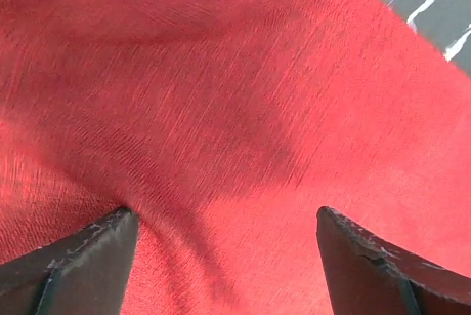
* **the cloth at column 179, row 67 forward separation from the gripper tips along the approach axis:** 0.03 m
* **lateral correction for the cloth:** Left
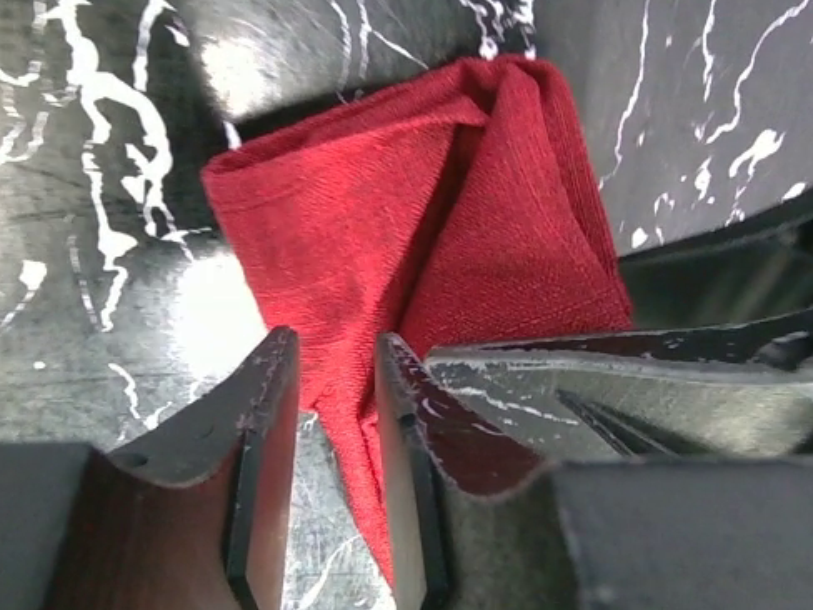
* **the red napkin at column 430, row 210 forward separation from the gripper tips along the approach axis:** 0.03 m
* **lateral correction for the red napkin:** Right
